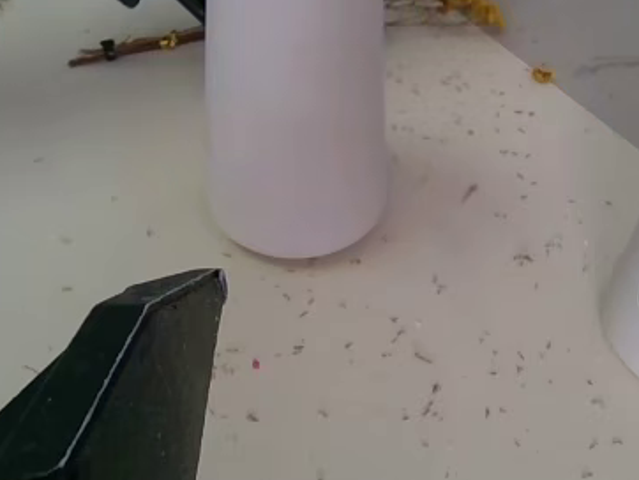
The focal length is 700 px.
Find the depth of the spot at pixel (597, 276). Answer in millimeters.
313 mm
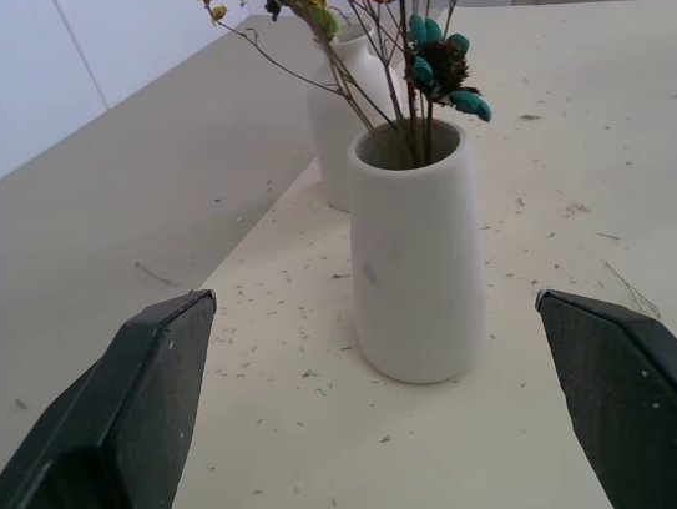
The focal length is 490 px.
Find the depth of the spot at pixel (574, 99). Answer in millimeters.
514 mm
